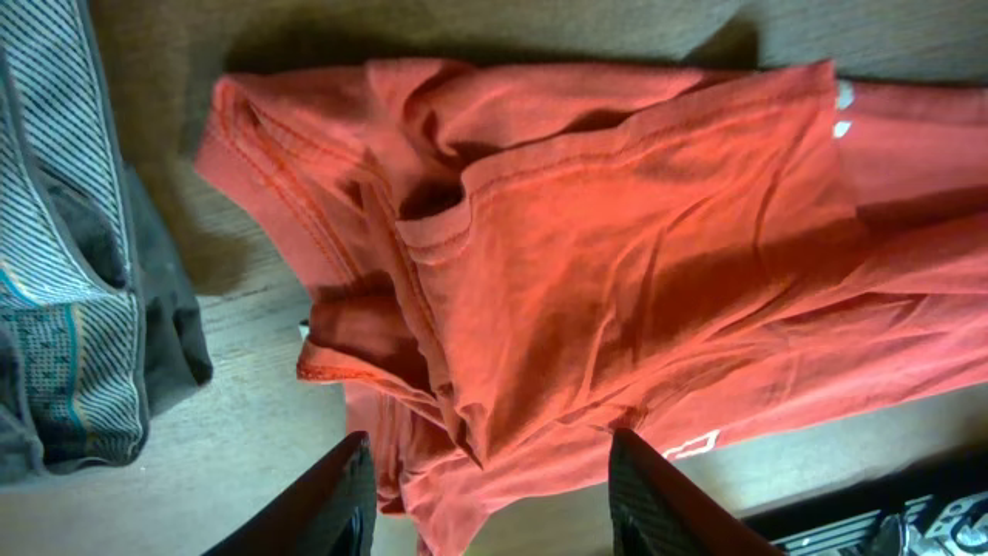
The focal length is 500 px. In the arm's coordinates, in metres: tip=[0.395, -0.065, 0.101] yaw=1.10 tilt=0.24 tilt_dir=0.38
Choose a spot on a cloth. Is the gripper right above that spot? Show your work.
Cloth: at (659, 252)
Going straight down, the gripper lands at: (446, 237)
Error right in the image: about 0.090 m
Error up in the image: about -0.029 m
Image right, in the arm's axes = (cos(yaw), sin(yaw)) = (cos(1.10), sin(1.10)) = (0.454, 0.891)
Image up, in the arm's axes = (-sin(yaw), cos(yaw)) = (-0.891, 0.454)
Move = error right * image right + error up * image up = 0.090 * (0.454, 0.891) + (-0.029) * (-0.891, 0.454) = (0.067, 0.067) m
Target = tip + move = (0.395, -0.065) + (0.067, 0.067) = (0.462, 0.002) m
Distance to move = sqrt(0.067^2 + 0.067^2) = 0.095 m
Lined up (within 0.02 m)? 0.095 >= 0.02, so no
